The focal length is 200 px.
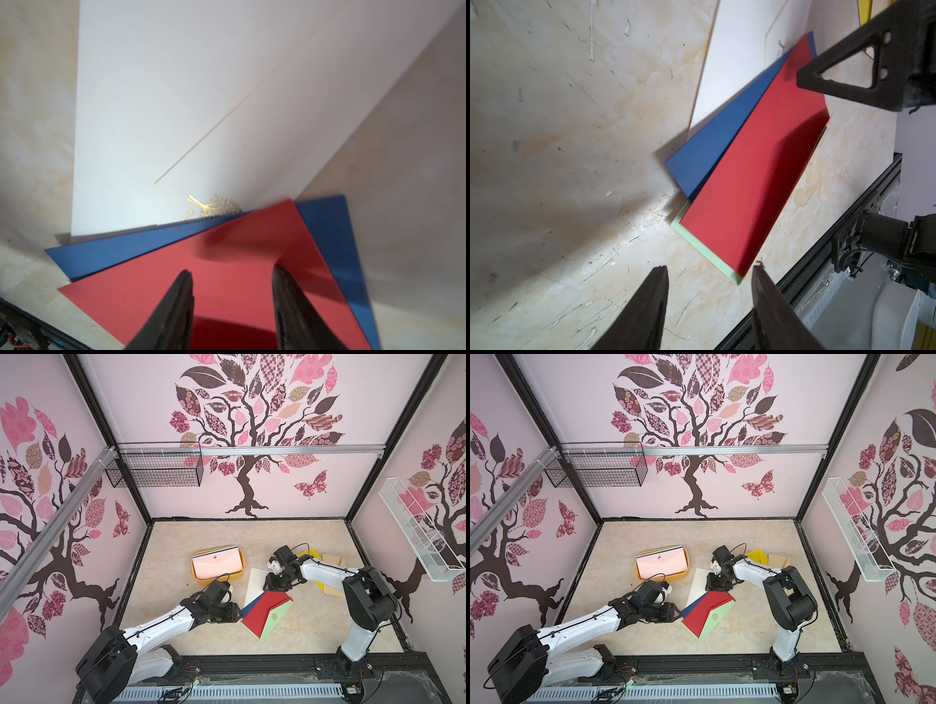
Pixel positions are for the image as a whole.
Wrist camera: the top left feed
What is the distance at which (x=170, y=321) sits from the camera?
68mm

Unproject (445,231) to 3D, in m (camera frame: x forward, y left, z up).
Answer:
(0.068, -0.073, -0.018)

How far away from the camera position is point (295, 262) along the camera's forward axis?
0.309ft

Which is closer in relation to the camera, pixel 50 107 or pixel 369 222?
pixel 369 222

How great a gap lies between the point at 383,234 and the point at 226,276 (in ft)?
0.26

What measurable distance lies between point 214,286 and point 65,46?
14.0cm

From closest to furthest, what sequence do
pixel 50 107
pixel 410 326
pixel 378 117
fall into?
pixel 378 117, pixel 410 326, pixel 50 107

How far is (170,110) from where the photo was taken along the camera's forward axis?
84 millimetres

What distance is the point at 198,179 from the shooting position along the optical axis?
94 mm

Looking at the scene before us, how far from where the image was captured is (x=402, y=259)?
0.253 ft

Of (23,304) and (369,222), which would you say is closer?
(369,222)

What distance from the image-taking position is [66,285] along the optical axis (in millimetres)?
202

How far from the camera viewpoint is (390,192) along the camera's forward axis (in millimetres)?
69

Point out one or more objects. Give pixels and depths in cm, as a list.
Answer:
- red envelope (147, 288): 14.9 cm

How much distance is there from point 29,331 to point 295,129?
46.5 centimetres

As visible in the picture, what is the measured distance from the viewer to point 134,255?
0.455 feet

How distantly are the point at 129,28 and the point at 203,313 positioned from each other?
0.16m

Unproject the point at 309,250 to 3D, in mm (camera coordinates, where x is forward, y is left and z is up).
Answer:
(89, -34, -32)
